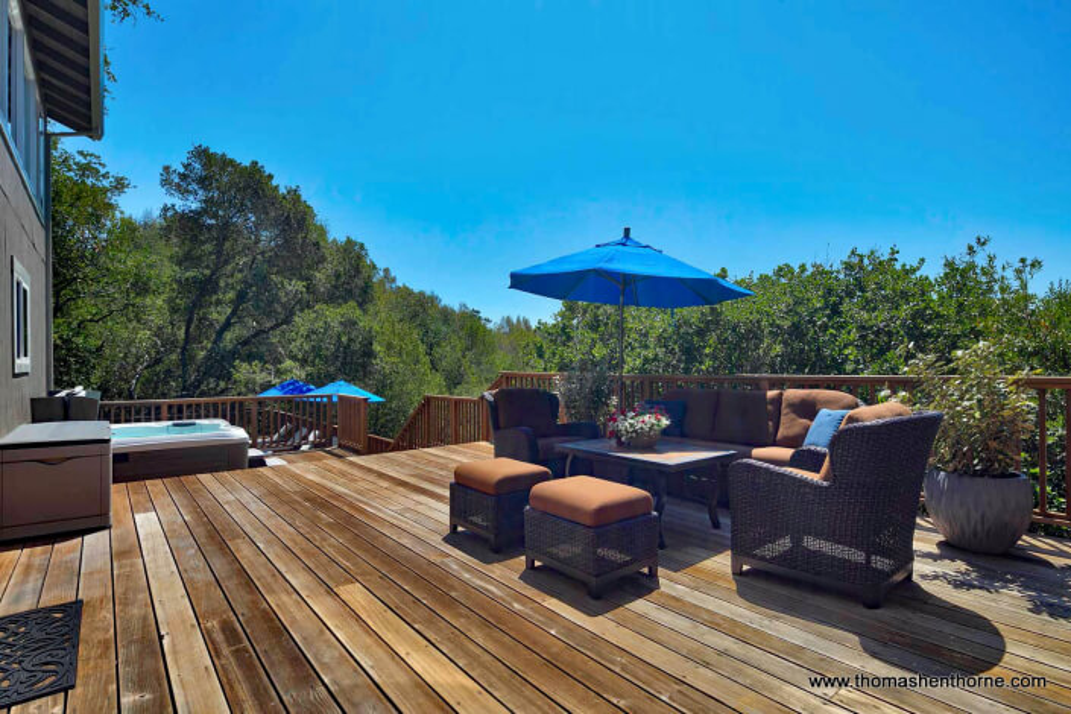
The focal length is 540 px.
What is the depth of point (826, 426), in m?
3.822
